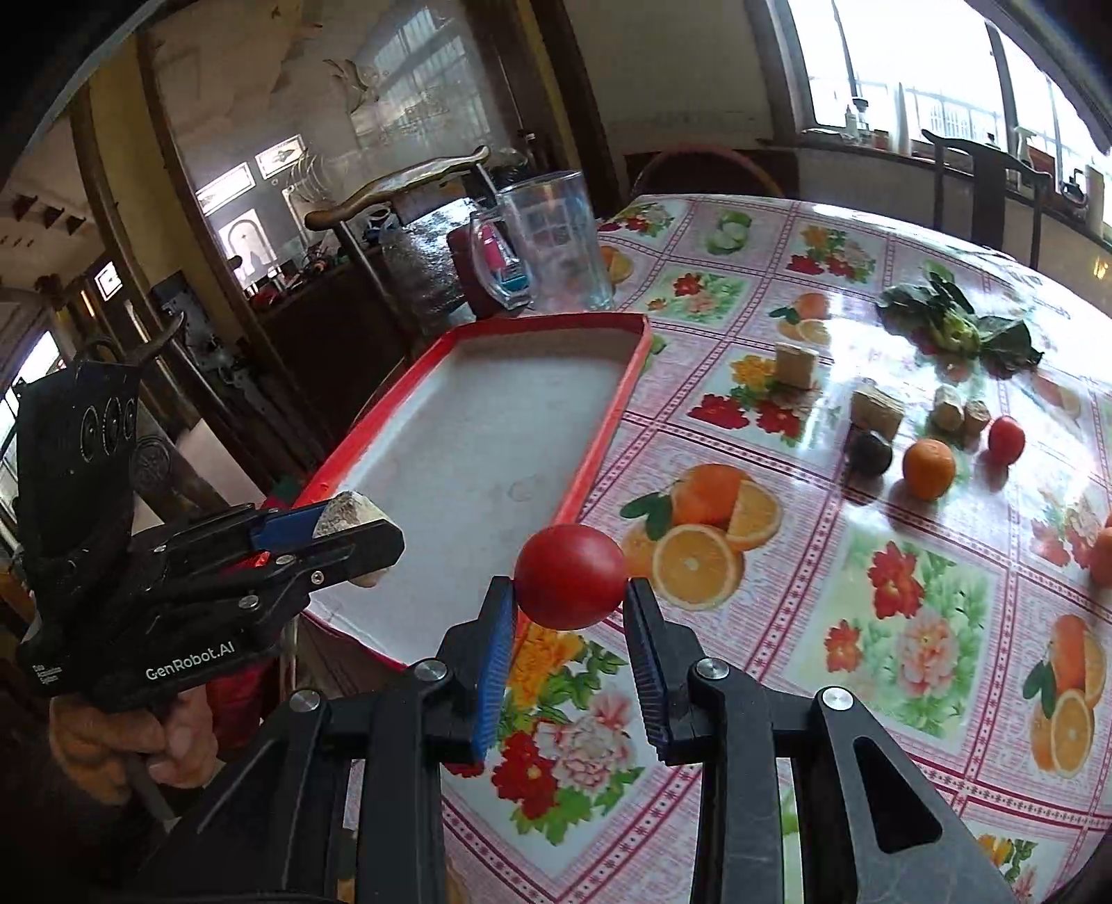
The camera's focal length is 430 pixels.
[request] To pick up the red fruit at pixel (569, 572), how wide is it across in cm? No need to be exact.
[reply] 3
